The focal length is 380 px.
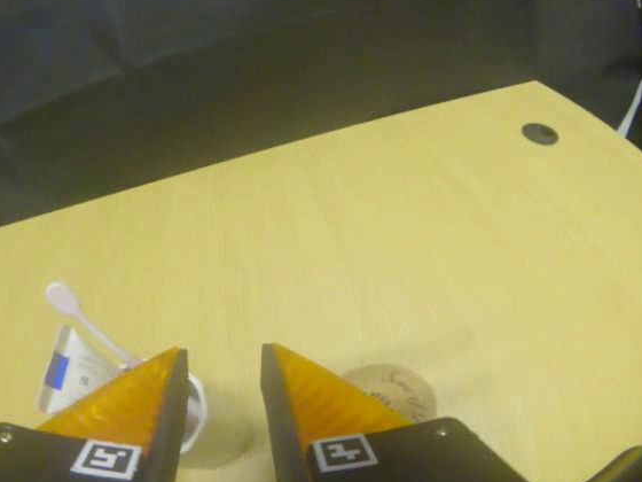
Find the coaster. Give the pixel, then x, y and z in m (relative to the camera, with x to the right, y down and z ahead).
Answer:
(394, 391), at (0.068, 0.136, 0.283)

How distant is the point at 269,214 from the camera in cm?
47.6

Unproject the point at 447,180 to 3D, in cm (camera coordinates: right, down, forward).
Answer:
(16.2, -8.0, 45.1)

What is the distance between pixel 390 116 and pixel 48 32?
52.8 cm

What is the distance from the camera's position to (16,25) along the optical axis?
11.46 inches

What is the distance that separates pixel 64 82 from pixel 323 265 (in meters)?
0.438

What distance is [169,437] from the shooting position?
87 millimetres

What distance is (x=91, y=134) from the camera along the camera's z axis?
0.464 metres

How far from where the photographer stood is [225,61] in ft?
1.427

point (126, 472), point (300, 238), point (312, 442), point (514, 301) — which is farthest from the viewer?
point (300, 238)

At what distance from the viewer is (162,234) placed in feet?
1.579

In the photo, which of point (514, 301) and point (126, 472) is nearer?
point (126, 472)

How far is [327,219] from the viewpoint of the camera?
44.9 centimetres

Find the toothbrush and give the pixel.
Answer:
(85, 320)

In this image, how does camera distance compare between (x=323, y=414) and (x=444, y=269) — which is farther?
(x=444, y=269)

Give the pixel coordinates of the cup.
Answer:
(194,414)

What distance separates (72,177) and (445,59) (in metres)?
0.650

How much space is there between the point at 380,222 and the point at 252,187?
197 millimetres

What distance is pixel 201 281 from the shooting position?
41.1 centimetres

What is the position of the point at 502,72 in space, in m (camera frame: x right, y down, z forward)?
(0.354, -0.318, 0.564)
